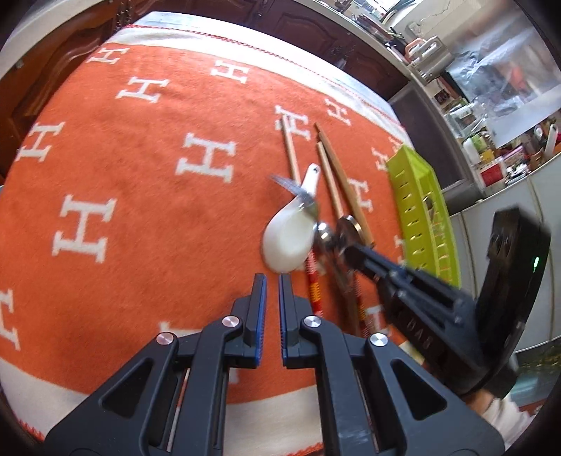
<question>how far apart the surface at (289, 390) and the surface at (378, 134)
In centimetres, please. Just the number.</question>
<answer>41.2</answer>
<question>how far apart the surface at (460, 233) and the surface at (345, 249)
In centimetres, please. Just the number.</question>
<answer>72.2</answer>
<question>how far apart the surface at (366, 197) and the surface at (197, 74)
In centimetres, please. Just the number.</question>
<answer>25.4</answer>
